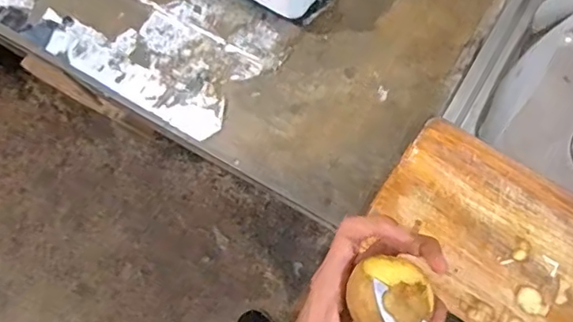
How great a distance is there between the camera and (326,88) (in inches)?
26.43

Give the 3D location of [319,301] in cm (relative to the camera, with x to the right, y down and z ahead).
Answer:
(2.4, 9.1, 35.2)

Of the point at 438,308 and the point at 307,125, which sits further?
the point at 307,125

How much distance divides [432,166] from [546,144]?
9.52 inches

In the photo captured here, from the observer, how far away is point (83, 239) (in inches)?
60.89

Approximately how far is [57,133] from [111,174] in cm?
18.8

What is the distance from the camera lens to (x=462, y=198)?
0.571m

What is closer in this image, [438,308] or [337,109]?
[438,308]

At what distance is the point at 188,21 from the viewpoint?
0.739 m

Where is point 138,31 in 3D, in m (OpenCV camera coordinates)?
(-0.185, -0.173, 0.752)

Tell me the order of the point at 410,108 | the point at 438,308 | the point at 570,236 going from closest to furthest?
the point at 438,308
the point at 570,236
the point at 410,108

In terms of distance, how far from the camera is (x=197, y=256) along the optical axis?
1469 mm

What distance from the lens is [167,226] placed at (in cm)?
150.9

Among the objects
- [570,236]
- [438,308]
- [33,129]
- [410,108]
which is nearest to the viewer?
[438,308]

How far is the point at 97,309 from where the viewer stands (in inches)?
58.59

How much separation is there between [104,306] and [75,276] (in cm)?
11.5

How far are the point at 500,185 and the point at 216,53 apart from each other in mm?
397

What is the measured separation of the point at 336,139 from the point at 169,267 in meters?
0.952

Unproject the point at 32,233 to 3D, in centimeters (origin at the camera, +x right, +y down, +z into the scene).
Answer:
(-63.2, 18.3, 157.3)

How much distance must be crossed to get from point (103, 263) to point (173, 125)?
92.8 centimetres

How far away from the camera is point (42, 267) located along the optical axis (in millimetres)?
1545

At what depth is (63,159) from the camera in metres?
1.593
